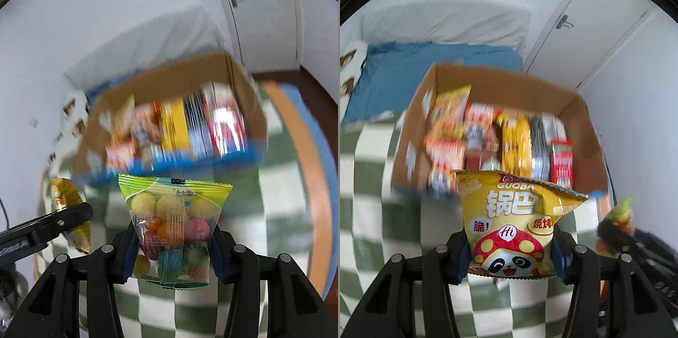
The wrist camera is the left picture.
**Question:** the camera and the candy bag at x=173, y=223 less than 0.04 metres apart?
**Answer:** no

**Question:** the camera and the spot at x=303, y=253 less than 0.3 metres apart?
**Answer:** yes

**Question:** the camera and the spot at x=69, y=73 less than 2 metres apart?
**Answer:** yes

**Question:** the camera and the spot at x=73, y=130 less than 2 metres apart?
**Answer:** yes

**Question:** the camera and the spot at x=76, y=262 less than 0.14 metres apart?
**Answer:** yes

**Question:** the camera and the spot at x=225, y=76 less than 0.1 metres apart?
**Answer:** no

